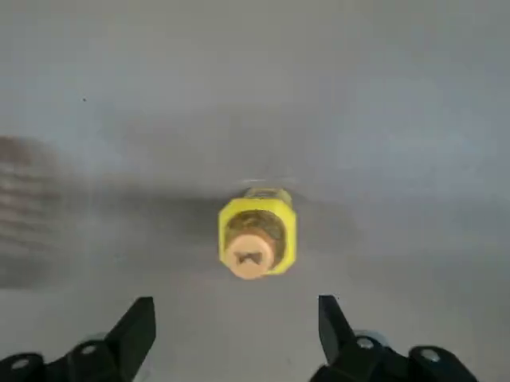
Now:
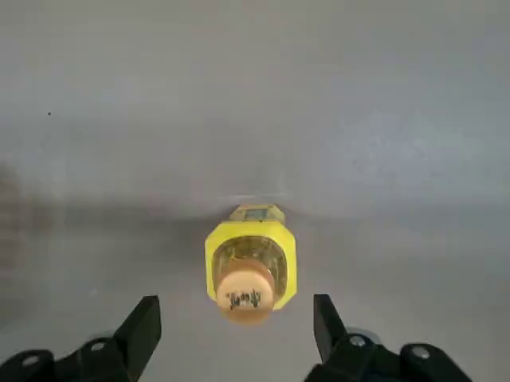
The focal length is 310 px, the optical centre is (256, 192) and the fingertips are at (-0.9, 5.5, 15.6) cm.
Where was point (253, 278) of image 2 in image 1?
[258, 242]
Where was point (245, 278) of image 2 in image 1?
[251, 242]
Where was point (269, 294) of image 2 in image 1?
[270, 255]
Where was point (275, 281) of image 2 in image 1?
[276, 248]
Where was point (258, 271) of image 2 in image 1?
[261, 237]
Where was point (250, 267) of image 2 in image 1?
[256, 234]
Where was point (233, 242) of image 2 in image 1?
[243, 215]
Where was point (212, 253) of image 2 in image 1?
[224, 223]
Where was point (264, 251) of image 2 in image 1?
[268, 223]
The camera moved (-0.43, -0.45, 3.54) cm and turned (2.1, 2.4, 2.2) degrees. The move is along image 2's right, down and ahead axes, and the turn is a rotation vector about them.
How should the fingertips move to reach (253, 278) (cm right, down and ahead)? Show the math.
Match in image 1: (258, 242)
Lens distortion: small
Without the rotation = (258, 242) rotated by (-2.1, -2.4, -2.2) degrees = (247, 254)
Shift in y = 254 − 278 = -24 px
Pixels from centre = 254 − 192 = 62 px
Depth = (focal length × move down − pixels from centre × move ahead) ÷ shift = (310 × (-0.45) − 62 × 3.54) ÷ (-24) = (-139.5 − 219.48) ÷ (-24) = -358.98 ÷ (-24) = 15.0 cm
Right of the camera = (x − centre x) × depth ÷ focal length = (253 − 256) × 15.0 ÷ 310 = -0.1 cm
Down from the camera = (y − centre y) × depth ÷ focal length = (278 − 192) × 15.0 ÷ 310 = 4.2 cm
From the fingertips = (right, down, depth) − fingertips = (-0.1, 4.2, 15.0) − (-0.9, 5.5, 15.6) = (0.8, -1.3, -0.6) cm
Would the fingertips close on that exact spot? maybe
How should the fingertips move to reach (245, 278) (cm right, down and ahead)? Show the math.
Match in image 1: (251, 242)
Lens distortion: small
Without the rotation = (251, 242) rotated by (-2.1, -2.4, -2.2) degrees = (240, 254)
Shift in y = 254 − 278 = -24 px
Pixels from centre = 254 − 192 = 62 px
Depth = (focal length × move down − pixels from centre × move ahead) ÷ shift = (310 × (-0.45) − 62 × 3.54) ÷ (-24) = (-139.5 − 219.48) ÷ (-24) = -358.98 ÷ (-24) = 15.0 cm
Right of the camera = (x − centre x) × depth ÷ focal length = (245 − 256) × 15.0 ÷ 310 = -0.5 cm
Down from the camera = (y − centre y) × depth ÷ focal length = (278 − 192) × 15.0 ÷ 310 = 4.2 cm
From the fingertips = (right, down, depth) − fingertips = (-0.5, 4.2, 15.0) − (-0.9, 5.5, 15.6) = (0.4, -1.3, -0.6) cm
Would the fingertips close on that exact spot? maybe
